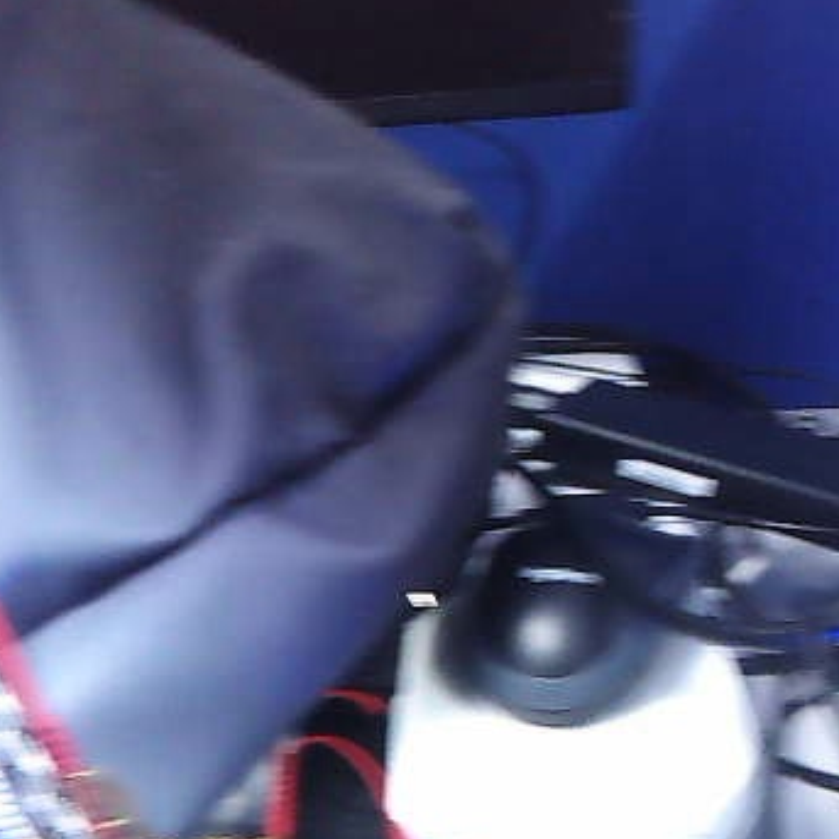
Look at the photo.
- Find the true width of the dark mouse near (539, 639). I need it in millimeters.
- 54 mm
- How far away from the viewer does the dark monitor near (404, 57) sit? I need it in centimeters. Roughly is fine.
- 50 cm
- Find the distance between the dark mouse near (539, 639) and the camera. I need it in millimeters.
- 309 mm
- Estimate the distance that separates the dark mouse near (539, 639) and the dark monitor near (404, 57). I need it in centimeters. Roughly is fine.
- 32 cm
